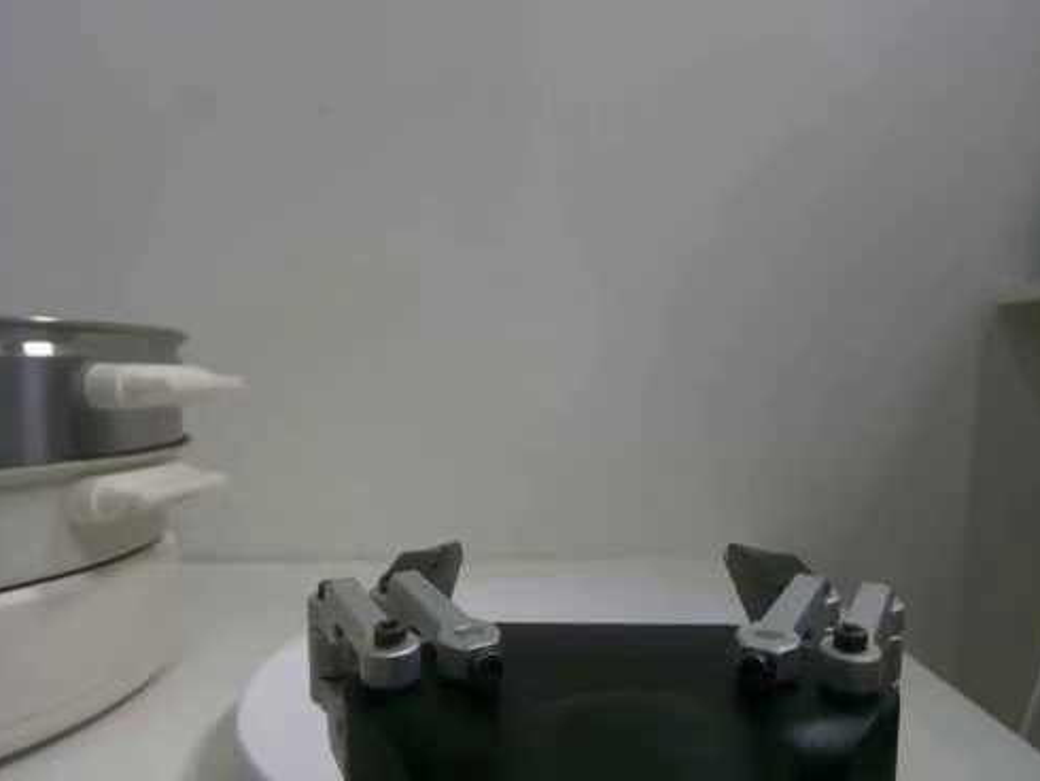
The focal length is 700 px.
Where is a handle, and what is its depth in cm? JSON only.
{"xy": [124, 387], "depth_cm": 36.4}
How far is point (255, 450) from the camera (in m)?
0.72
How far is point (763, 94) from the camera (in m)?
0.77
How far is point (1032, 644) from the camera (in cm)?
84.9
